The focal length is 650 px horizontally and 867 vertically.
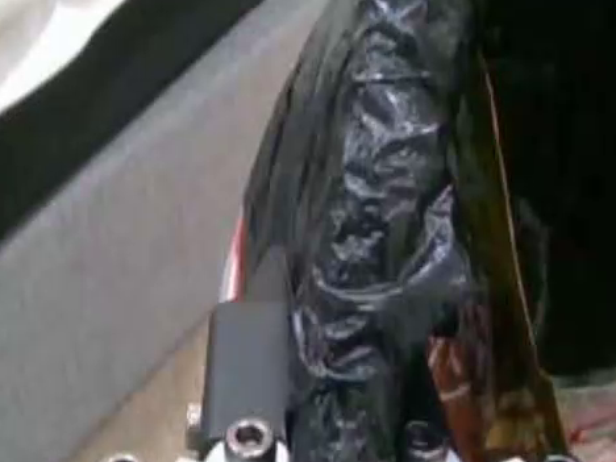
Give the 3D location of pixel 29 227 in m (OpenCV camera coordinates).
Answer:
(-0.185, -0.002, 0.408)

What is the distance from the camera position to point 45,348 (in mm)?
449

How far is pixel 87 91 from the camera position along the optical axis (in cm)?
42.2

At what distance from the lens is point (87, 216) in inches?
17.72

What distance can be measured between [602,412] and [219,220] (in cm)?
40.0

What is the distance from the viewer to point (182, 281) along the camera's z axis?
0.560 meters

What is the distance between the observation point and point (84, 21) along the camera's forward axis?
36.3 centimetres

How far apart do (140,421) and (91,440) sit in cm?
4.2

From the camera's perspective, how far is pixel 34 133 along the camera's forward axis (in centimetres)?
39.0

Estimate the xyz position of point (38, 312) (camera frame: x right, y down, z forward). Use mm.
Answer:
(-190, 43, 434)

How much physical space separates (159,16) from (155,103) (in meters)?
0.051

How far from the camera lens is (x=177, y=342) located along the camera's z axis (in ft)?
1.894

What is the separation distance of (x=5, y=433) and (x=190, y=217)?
0.198 m

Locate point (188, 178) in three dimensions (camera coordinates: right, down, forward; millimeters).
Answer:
(-101, -33, 534)

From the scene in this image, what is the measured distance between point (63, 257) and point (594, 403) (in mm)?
345

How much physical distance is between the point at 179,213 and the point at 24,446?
0.609 feet

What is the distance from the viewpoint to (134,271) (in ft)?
1.664

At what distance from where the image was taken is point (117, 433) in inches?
20.65
